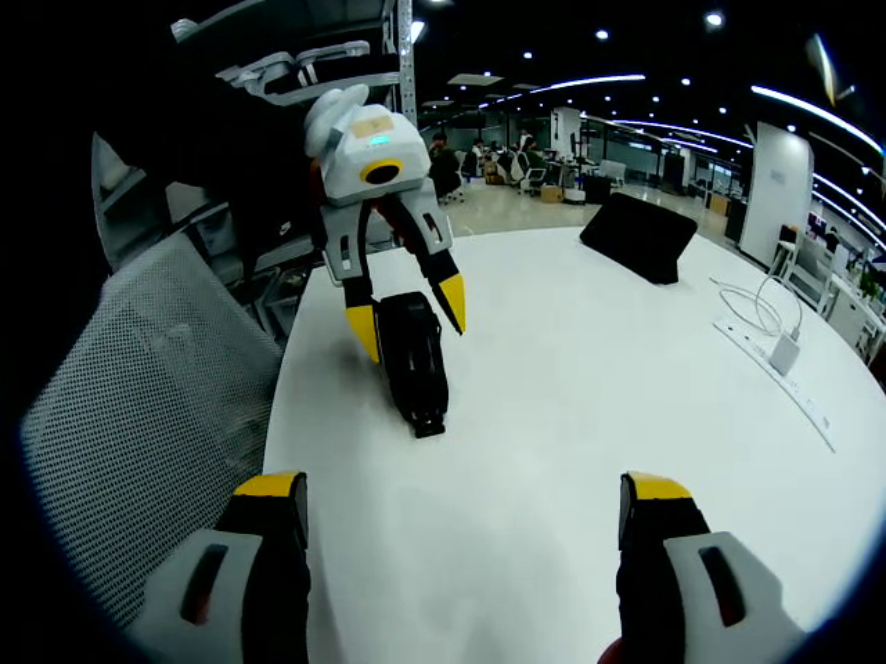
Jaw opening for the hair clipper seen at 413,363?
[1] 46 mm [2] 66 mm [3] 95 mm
1
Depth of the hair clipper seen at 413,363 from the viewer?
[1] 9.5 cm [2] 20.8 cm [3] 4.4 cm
2
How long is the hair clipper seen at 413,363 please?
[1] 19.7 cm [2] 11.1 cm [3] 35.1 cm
2
